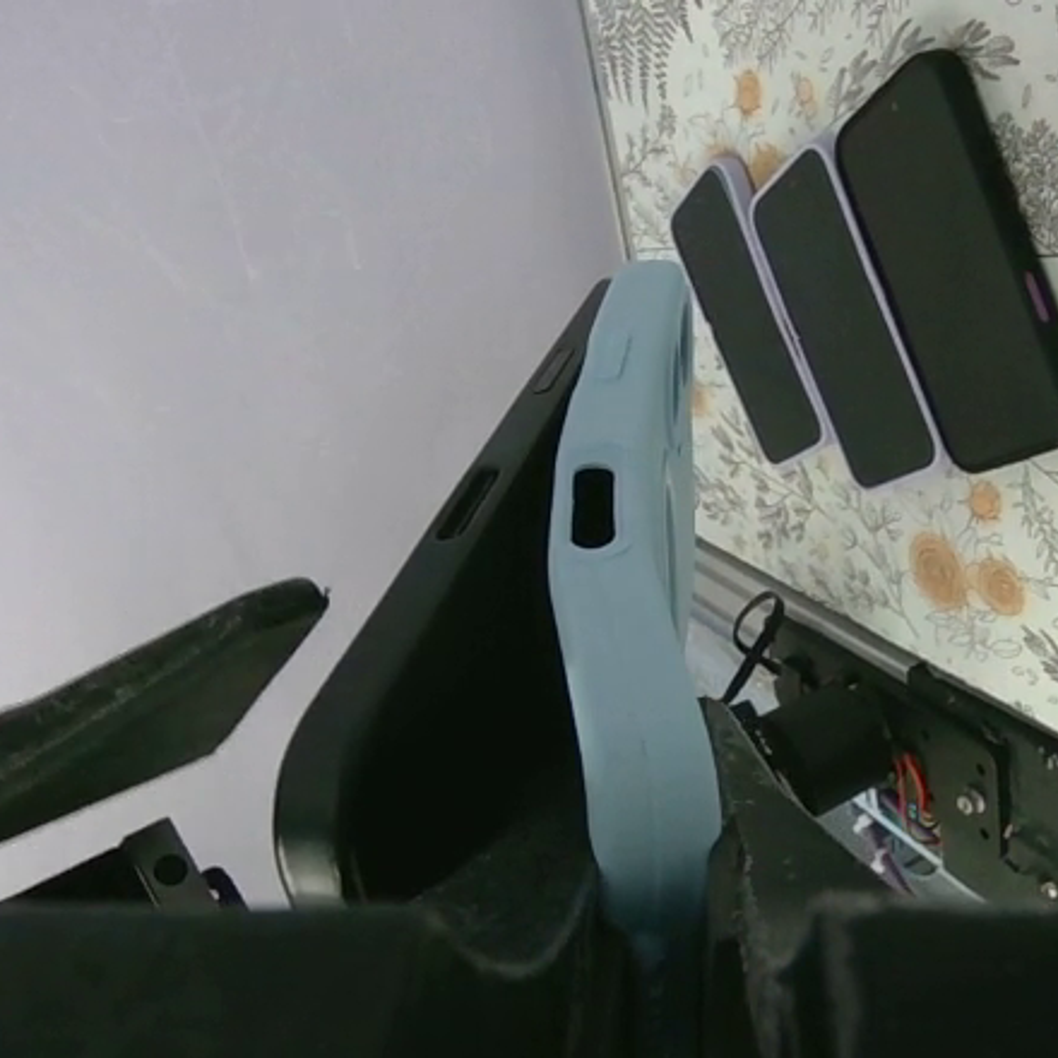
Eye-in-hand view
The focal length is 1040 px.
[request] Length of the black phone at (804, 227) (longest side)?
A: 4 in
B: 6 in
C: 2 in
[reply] B: 6 in
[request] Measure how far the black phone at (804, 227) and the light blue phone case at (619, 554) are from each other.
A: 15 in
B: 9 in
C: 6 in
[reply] A: 15 in
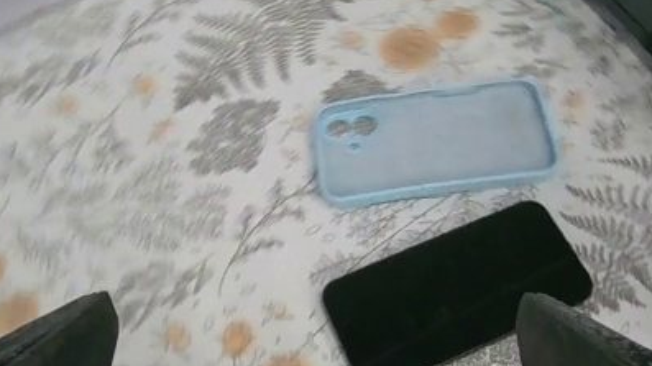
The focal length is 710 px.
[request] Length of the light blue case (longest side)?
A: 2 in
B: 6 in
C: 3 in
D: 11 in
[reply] B: 6 in
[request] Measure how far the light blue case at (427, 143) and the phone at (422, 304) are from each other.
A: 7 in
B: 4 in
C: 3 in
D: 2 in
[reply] B: 4 in
